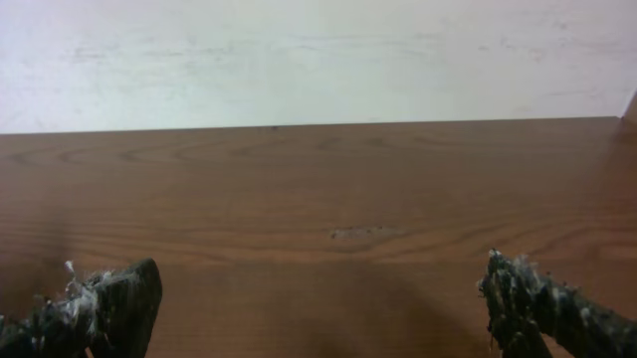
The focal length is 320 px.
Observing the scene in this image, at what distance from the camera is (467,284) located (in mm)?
297

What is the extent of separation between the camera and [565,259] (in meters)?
0.32

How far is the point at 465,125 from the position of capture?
1.940 ft

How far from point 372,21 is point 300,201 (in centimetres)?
32.7

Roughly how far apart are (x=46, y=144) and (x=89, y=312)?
0.70 meters

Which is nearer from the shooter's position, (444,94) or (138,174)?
(138,174)

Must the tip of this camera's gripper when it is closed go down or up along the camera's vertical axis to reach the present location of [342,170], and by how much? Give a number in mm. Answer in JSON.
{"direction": "up", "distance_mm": 45}

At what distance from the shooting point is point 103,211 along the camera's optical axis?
0.41m

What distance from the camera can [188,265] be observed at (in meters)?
0.33

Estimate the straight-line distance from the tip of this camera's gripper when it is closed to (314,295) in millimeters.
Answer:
213

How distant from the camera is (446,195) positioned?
41.6 centimetres

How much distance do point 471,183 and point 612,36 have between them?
1.258 feet

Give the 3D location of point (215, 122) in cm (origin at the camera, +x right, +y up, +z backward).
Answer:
(-19.2, 10.5, -62.1)

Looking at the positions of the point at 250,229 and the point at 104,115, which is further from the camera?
the point at 104,115

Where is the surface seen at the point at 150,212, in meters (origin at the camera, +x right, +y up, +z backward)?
(-0.210, -0.045, -0.409)

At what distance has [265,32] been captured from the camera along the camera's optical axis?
0.54m

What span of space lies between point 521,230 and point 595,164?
0.23 meters

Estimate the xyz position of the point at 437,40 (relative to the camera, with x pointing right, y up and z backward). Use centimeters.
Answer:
(20.5, 23.0, -53.9)

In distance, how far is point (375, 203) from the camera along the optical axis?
40.7cm

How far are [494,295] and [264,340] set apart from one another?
0.708 feet

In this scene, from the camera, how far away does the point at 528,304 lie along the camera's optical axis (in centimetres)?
7.6

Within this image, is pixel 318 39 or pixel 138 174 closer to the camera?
pixel 138 174

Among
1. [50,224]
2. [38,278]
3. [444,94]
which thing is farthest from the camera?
[444,94]

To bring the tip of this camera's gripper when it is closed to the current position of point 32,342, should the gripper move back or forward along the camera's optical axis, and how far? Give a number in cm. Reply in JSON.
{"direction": "back", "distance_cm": 4.0}

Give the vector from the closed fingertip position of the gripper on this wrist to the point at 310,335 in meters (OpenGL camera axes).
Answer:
(-0.004, -0.094, -0.167)

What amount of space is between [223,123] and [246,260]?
360 millimetres

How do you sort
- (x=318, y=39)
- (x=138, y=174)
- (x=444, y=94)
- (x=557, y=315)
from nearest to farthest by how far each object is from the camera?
(x=557, y=315)
(x=138, y=174)
(x=318, y=39)
(x=444, y=94)
